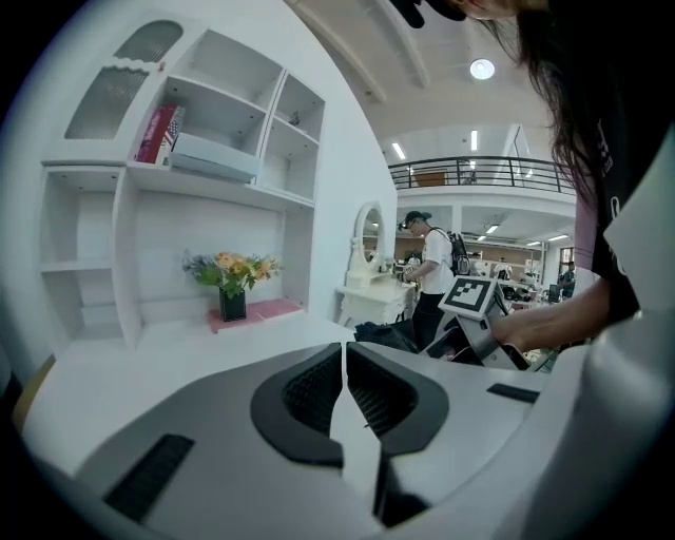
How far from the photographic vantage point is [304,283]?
772 mm

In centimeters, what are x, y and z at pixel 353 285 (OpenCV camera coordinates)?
(11.9, 15.0, 136.2)

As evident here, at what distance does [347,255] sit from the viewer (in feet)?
4.594

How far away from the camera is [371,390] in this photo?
7.7 centimetres

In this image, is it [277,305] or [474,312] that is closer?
[474,312]

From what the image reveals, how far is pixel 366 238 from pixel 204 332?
5.053 ft

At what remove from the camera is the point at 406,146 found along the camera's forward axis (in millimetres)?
4499

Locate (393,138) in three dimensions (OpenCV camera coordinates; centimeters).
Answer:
(189.3, -455.7, 454.4)

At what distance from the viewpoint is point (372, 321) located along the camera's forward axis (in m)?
1.140

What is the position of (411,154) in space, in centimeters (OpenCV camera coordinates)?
(245.8, -389.6, 451.6)

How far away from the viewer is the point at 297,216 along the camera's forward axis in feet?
2.584

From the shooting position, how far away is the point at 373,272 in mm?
1680

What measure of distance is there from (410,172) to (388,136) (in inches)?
76.08

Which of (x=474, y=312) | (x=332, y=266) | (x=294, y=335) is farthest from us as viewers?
(x=332, y=266)

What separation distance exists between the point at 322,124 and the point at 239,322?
997mm

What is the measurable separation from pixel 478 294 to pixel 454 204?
4273 mm

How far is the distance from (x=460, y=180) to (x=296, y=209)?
445.0 centimetres

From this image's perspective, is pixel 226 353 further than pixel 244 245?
No

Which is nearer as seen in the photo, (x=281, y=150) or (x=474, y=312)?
(x=474, y=312)

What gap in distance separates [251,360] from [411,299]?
5.522 ft

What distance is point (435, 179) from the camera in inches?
139.45

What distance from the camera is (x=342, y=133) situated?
1.105 metres

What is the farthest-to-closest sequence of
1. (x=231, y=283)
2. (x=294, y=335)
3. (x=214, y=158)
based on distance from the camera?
(x=294, y=335) → (x=231, y=283) → (x=214, y=158)
